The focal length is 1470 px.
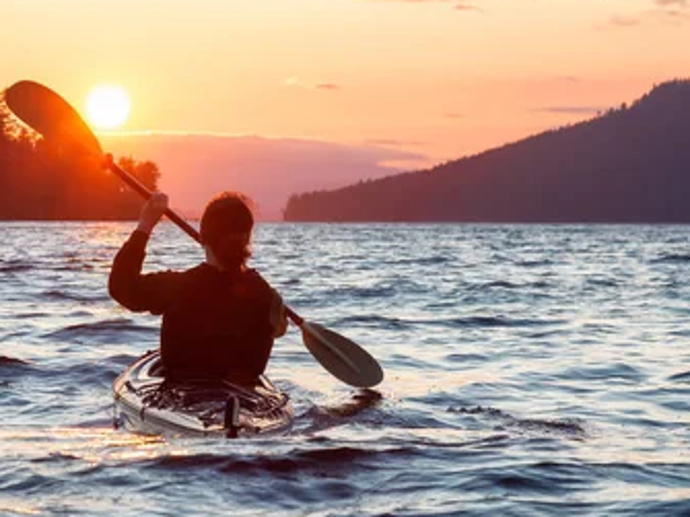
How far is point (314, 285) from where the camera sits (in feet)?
117

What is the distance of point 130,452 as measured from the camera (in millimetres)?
9968

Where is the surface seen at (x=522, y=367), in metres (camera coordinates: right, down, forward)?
(2.02, 1.25, 16.98)

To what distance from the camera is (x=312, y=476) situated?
30.6 ft

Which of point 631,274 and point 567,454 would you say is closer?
point 567,454

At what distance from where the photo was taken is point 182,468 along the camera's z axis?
364 inches

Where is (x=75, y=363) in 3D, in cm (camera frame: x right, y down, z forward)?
(-301, 118, 1627)

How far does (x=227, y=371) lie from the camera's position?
35.4 feet

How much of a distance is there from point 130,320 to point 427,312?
6.11 metres

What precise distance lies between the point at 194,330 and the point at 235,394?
0.57m

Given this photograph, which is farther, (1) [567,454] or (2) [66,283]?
(2) [66,283]

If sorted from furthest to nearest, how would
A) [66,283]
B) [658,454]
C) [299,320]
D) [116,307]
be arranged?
[66,283], [116,307], [299,320], [658,454]

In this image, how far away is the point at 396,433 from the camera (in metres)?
11.6

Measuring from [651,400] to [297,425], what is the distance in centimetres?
416

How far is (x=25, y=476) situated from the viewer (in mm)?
9098

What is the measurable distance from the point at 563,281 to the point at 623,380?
22.8 meters

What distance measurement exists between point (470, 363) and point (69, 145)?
5459 mm

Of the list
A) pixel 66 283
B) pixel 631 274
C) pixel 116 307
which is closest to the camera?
pixel 116 307

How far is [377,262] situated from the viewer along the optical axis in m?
51.6

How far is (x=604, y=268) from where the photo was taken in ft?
159

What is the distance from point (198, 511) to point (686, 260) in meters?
52.9

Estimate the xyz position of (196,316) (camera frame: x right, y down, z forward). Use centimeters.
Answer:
(-107, 42, 1054)

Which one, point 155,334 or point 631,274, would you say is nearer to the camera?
point 155,334
